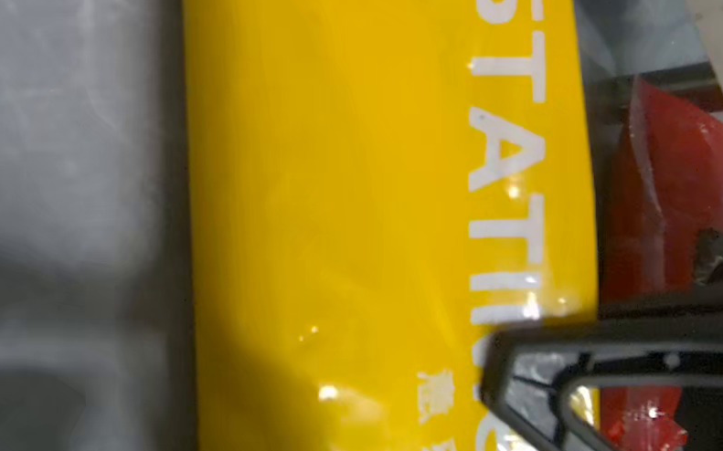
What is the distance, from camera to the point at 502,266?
0.418 ft

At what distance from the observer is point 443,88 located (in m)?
0.119

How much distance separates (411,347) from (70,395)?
0.061m

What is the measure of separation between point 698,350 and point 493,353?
4.1cm

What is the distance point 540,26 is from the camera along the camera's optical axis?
129 mm

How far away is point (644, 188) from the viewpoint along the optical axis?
284 mm

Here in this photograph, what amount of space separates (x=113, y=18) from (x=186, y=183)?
1.32 inches

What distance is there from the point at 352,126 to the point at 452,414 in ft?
0.183

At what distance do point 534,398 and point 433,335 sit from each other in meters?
0.028

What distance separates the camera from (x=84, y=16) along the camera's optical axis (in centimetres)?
10.4

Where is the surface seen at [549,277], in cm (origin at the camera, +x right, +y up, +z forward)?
(3.7, -1.0, 13.3)

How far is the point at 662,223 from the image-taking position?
0.280 meters

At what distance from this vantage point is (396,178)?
114 millimetres

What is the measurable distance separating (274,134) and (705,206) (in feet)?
0.793

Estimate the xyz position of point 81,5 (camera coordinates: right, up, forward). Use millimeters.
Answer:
(-52, 38, 104)

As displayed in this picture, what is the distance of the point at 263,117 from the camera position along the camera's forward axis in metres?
0.104

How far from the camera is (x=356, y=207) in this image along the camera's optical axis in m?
0.111

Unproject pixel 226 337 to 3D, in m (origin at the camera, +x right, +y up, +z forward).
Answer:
(-0.025, -0.018, 0.107)
